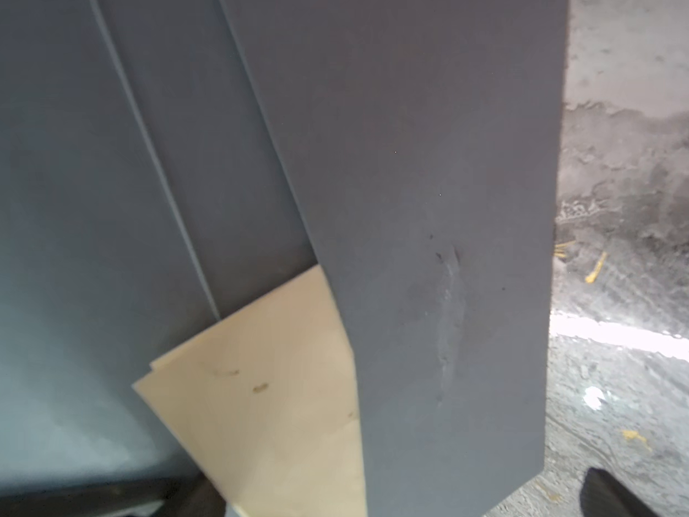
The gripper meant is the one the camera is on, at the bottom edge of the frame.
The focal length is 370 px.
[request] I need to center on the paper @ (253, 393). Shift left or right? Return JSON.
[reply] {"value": "left"}
